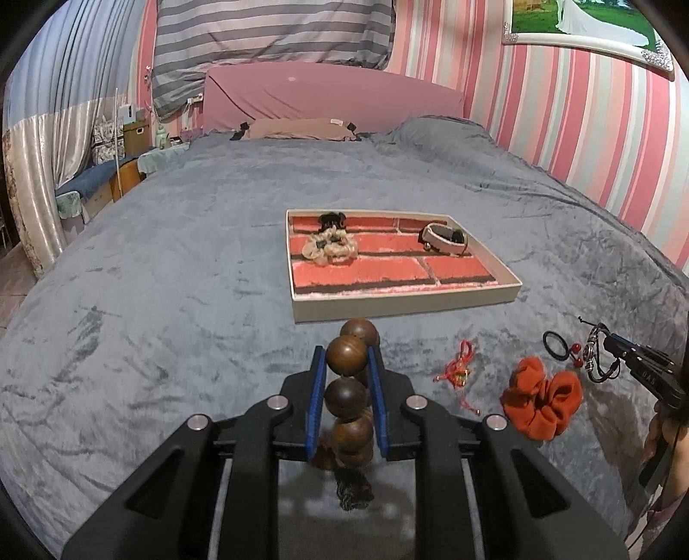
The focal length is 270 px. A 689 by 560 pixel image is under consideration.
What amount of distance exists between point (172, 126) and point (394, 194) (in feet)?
6.288

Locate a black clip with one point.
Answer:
[330, 221]

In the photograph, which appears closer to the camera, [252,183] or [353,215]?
[353,215]

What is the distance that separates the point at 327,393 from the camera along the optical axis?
0.101 m

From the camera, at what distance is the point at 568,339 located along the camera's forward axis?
0.962 ft

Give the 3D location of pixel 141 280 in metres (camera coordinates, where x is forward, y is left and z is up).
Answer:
(0.299, 0.294, 0.003)

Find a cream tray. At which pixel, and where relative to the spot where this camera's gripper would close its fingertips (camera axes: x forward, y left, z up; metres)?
[405, 304], offset (0.164, -0.068, 0.010)

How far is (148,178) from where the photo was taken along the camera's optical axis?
0.713 meters

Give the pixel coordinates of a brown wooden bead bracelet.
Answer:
(348, 399)

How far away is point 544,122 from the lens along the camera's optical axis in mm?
1011

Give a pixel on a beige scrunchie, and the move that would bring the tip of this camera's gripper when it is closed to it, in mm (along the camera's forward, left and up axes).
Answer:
(330, 250), offset (239, 21, 80)

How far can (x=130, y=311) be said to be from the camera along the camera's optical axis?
0.251 metres

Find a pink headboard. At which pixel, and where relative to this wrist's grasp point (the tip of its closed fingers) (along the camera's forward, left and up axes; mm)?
(332, 97), offset (1390, 91, 1321)

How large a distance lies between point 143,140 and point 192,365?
2149 millimetres

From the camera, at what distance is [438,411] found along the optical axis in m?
0.068

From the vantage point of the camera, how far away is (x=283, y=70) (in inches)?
53.44

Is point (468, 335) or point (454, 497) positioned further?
point (468, 335)

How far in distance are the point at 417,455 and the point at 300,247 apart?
372 millimetres

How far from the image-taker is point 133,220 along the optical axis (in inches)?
17.24

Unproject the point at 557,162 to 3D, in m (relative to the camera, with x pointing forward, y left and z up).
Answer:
(1.005, -1.182, 0.668)

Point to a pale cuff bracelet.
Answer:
(444, 236)

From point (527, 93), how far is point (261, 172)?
168.5 cm

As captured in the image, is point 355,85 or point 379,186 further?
point 355,85
